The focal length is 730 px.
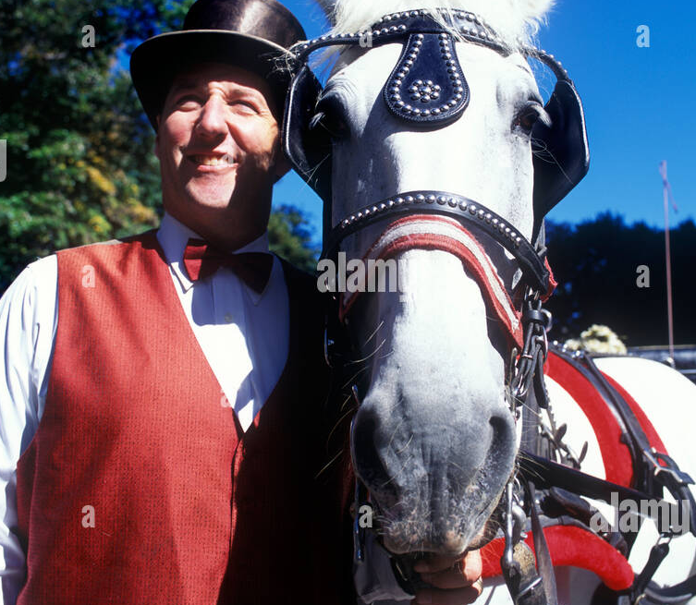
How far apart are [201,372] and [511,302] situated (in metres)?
0.65

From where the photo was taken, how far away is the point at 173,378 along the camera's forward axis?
1468 millimetres

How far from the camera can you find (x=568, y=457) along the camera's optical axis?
2044 millimetres

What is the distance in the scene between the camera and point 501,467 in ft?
4.01

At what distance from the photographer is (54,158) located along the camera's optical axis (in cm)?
1321

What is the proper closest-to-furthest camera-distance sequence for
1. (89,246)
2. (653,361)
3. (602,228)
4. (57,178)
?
(89,246) → (653,361) → (57,178) → (602,228)

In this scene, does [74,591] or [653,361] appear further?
[653,361]

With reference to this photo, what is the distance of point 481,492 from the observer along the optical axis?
1197mm

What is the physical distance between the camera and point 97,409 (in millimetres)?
1422

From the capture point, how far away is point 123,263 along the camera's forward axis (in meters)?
1.66

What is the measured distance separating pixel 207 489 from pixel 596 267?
26559 mm

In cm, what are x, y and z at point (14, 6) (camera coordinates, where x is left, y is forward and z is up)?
(658, 1470, 584)

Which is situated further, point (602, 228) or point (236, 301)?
point (602, 228)

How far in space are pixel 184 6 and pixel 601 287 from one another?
17178 millimetres

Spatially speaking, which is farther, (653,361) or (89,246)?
(653,361)

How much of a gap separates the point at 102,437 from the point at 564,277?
88.0 ft

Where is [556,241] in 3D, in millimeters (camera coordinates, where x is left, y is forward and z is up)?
(-7432, 25670, 2157)

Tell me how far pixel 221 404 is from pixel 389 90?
74 centimetres

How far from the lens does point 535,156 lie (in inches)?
71.2

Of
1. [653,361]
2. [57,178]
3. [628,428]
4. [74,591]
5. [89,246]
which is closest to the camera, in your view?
[74,591]

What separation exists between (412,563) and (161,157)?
1.12 m

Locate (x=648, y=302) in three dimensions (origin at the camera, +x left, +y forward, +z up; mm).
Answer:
(-10039, 23997, -7)

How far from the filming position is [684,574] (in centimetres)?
287
